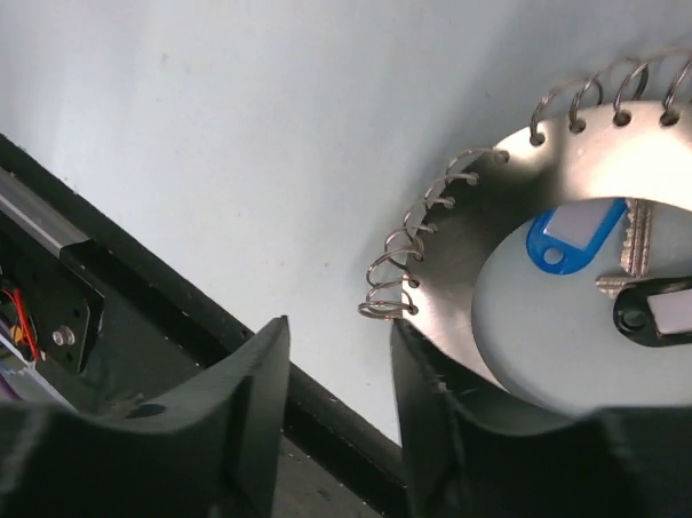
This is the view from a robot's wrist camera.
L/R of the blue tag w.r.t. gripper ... right
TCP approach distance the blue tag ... 0.021m
